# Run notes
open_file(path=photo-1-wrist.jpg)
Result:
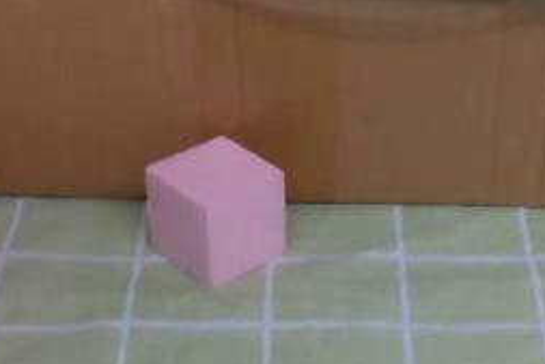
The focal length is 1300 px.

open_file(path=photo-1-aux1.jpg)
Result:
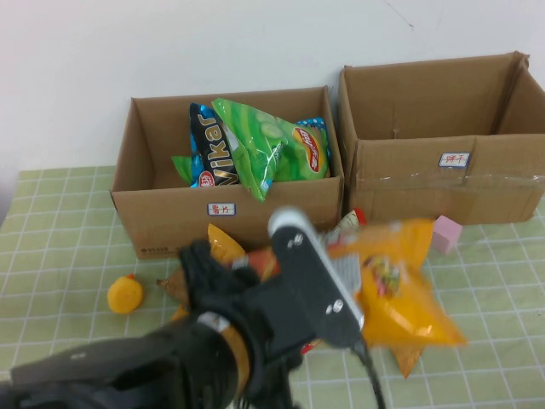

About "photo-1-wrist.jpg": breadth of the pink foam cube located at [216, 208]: 5.8 cm
